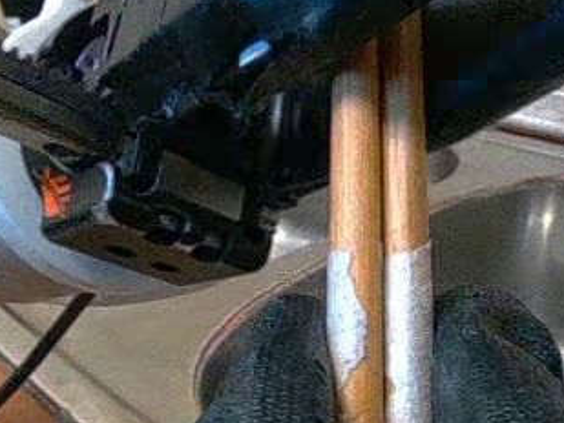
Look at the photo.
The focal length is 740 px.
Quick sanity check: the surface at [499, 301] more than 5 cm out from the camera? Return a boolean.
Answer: true
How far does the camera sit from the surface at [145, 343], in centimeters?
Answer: 34.1
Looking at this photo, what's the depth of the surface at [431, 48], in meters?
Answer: 0.118
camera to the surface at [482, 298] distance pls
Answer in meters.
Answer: 0.093
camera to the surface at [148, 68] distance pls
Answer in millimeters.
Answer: 112
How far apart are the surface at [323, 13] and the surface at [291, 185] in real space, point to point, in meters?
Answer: 0.057
